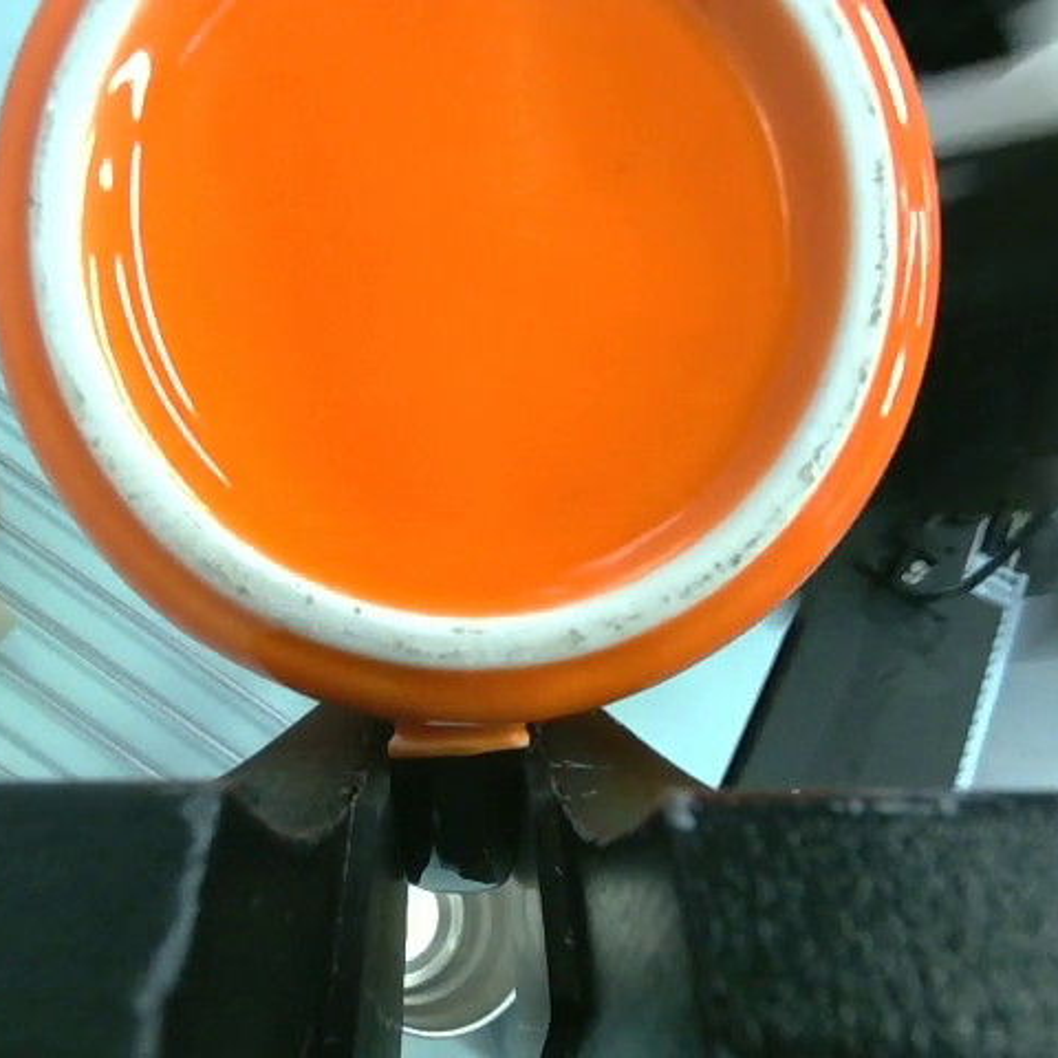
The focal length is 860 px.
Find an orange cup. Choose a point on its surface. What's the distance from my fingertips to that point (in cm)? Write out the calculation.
Where the fingertips would meet: pixel (462, 638), depth ≈ 14.9 cm
Orange cup: pixel (466, 329), depth ≈ 7.7 cm
Ahead = object depth - fingertip depth = 7.7 - 14.9 = -7.2 cm
Right of the fingertips ≈ 0.1 cm
Down from the fingertips ≈ -3.6 cm
Distance = √(ahead² + right² + down²) = √((-7.2)² + 0.1² + (-3.6)²) = 8.1 cm
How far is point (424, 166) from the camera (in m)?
0.076
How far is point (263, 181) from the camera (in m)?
0.078
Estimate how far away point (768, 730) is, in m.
0.477
